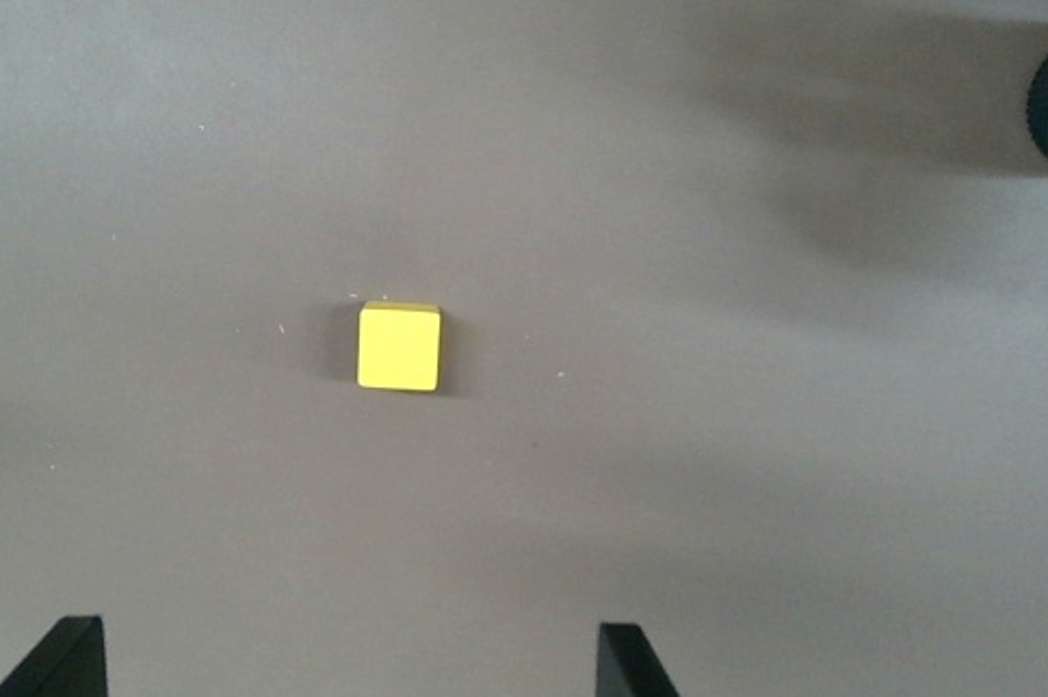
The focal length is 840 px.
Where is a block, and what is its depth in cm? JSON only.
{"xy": [399, 347], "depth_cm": 52.8}
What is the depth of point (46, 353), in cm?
58.4
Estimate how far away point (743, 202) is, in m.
0.556
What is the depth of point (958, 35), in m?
0.537
